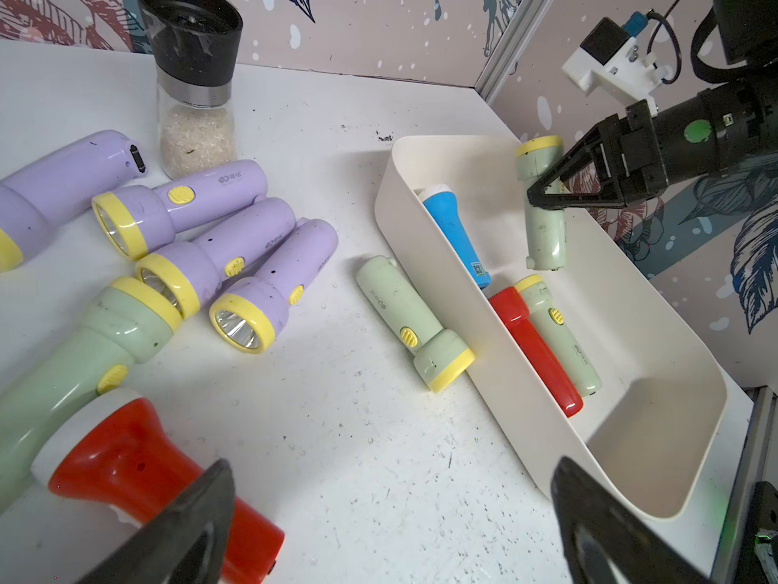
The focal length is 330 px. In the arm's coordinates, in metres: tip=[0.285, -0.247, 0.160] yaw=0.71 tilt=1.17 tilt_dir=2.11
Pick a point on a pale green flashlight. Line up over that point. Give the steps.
Pale green flashlight: pixel (545, 244)
Going straight down, the gripper lands at: (299, 519)
Gap right in the picture: about 0.190 m
Gap up in the picture: about 0.212 m
Picture right, in the arm's axes = (cos(yaw), sin(yaw)) = (cos(0.71), sin(0.71)) = (0.758, 0.652)
Picture up, in the arm's axes = (-sin(yaw), cos(yaw)) = (-0.652, 0.758)
Move = gap right * picture right + gap up * picture up = 0.190 * (0.758, 0.652) + 0.212 * (-0.652, 0.758) = (0.006, 0.285) m
Target = tip + move = (0.285, -0.247) + (0.006, 0.285) = (0.291, 0.038) m
Length of the move = sqrt(0.006^2 + 0.285^2) = 0.285 m
Lined up before the move (within 0.02 m)? 0.285 >= 0.02, so no
